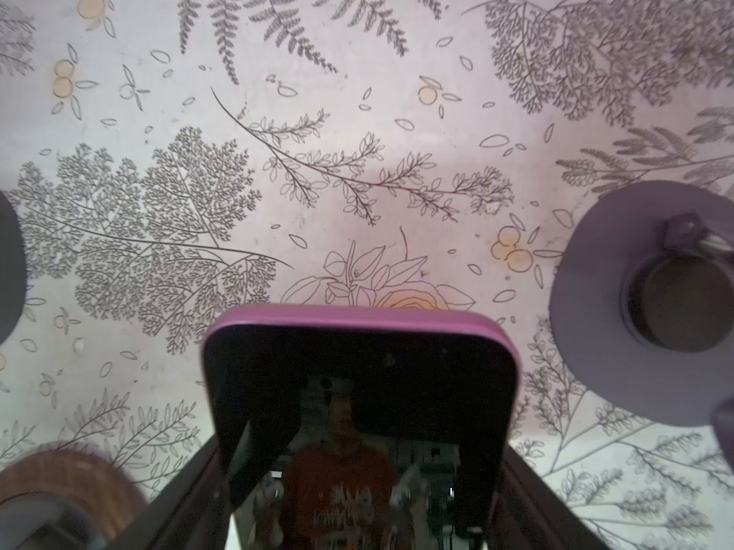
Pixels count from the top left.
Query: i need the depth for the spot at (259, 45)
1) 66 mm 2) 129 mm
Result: 2
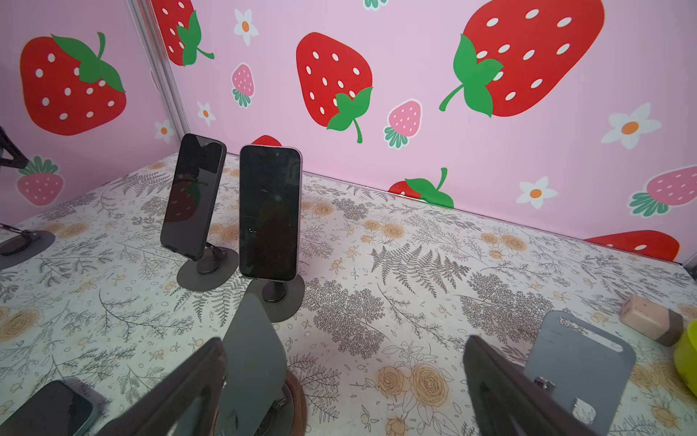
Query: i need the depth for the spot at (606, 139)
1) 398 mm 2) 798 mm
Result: 1
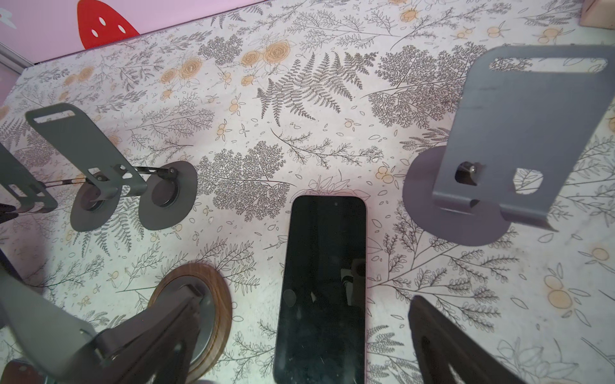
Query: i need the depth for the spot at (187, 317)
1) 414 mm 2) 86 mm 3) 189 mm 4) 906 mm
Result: 2
